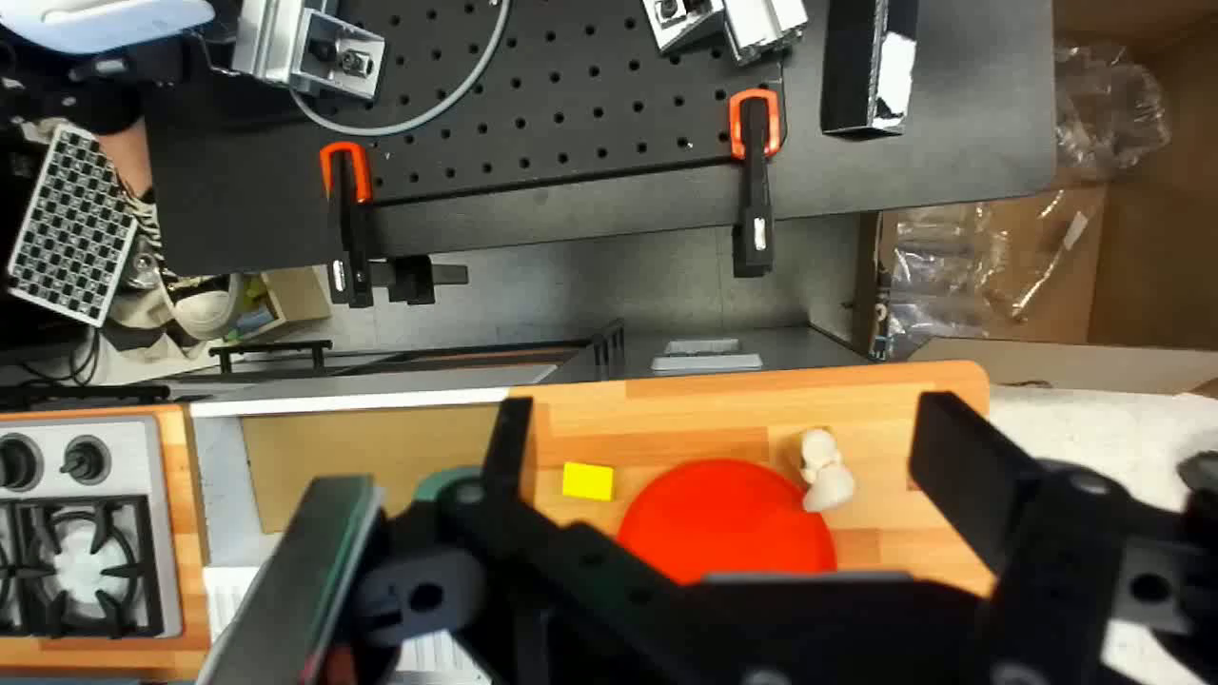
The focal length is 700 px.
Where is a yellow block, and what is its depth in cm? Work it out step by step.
Position in the image: (585, 479)
Opposite edges: (563, 478), (612, 485)
Size in the image = √((612 − 563)² + (485 − 478)²) = 49 px
Actual size ≈ 4.2 cm
Distance = focal length × actual size / size in the image = 700 × 4.2 / 49 = 60.0 cm
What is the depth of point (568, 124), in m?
0.453
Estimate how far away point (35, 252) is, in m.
1.206
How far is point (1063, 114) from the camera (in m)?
0.979
